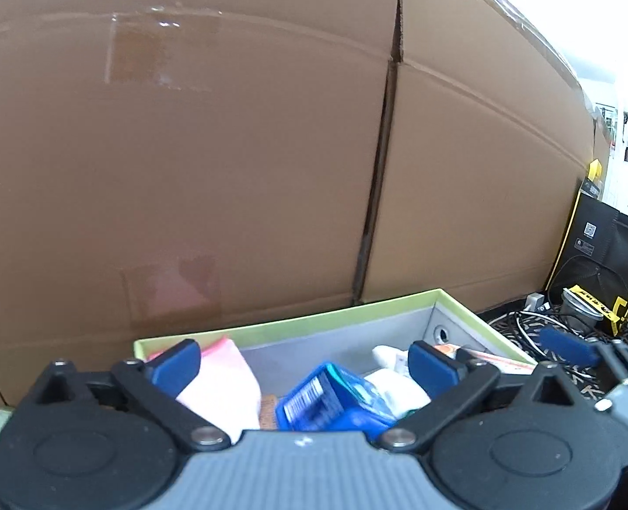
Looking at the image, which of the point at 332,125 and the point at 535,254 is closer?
the point at 332,125

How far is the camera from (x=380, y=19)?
0.195 metres

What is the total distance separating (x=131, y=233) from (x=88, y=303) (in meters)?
0.058

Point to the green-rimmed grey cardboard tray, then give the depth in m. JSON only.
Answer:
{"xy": [302, 320], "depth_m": 0.239}

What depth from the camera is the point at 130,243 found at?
0.576ft

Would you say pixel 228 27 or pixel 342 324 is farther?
pixel 342 324

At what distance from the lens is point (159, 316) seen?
203 millimetres

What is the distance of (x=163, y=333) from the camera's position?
209 millimetres

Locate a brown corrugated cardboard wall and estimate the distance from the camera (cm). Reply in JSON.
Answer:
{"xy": [215, 155], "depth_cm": 18.4}

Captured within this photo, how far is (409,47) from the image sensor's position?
0.712 feet

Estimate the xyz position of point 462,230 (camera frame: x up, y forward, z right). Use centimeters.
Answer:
(2.9, 34.2, 17.1)

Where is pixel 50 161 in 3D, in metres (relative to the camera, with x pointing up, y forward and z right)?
(0.054, 0.131, -0.148)

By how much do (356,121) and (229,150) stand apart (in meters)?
0.098

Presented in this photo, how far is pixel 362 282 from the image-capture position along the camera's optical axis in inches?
11.48

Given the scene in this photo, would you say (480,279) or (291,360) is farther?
(480,279)

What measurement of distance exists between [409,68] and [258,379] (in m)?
0.280

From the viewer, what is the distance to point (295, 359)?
0.246m

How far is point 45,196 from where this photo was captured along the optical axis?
0.136 m

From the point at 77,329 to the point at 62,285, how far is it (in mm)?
35

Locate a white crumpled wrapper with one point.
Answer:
(394,384)
